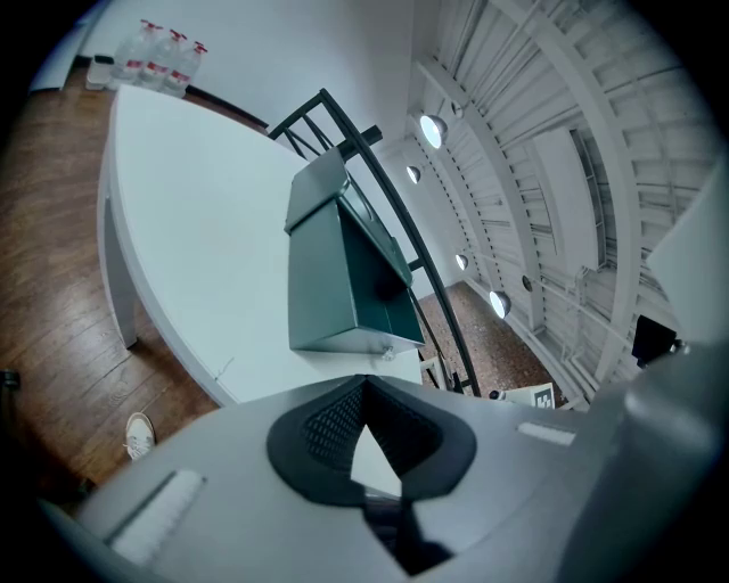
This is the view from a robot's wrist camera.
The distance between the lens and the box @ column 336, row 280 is 12 centimetres.
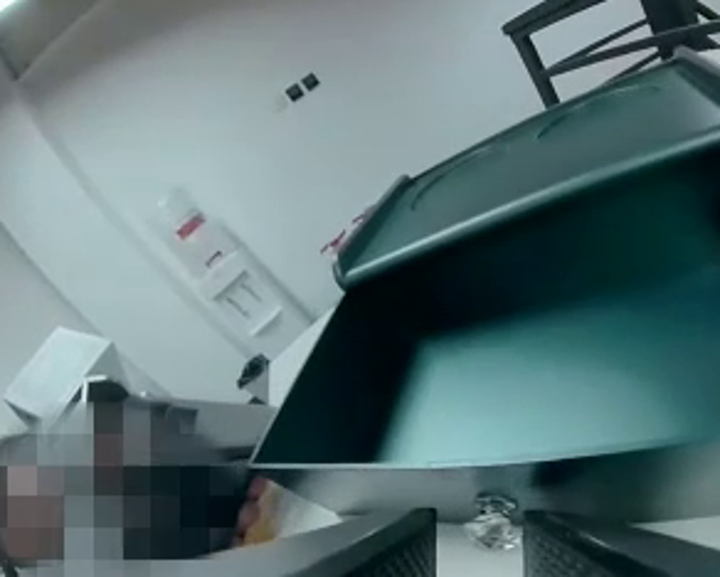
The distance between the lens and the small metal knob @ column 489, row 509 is 9 centimetres.
